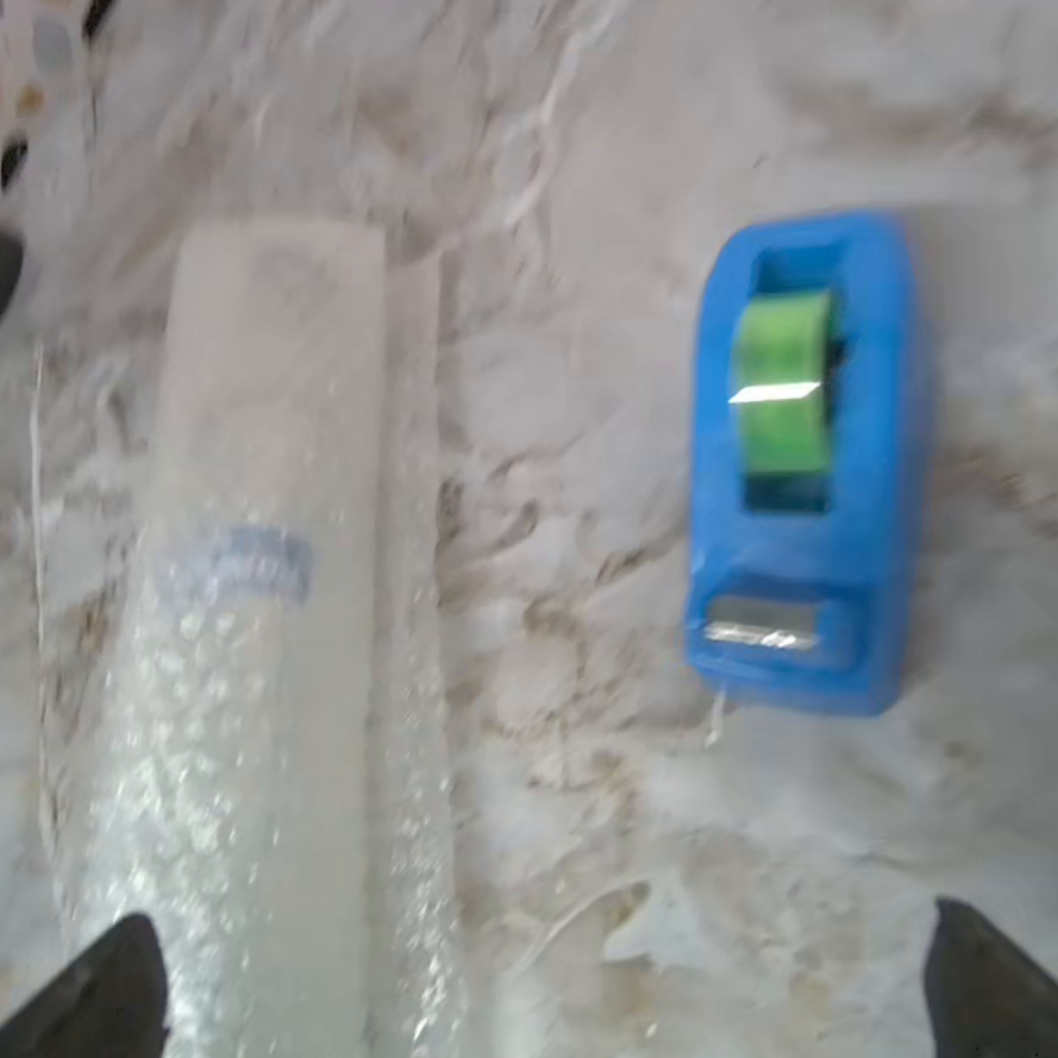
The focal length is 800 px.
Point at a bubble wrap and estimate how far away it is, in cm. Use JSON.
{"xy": [249, 815], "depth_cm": 21.4}
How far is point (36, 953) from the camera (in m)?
0.31
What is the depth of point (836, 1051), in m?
0.19
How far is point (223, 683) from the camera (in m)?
0.23
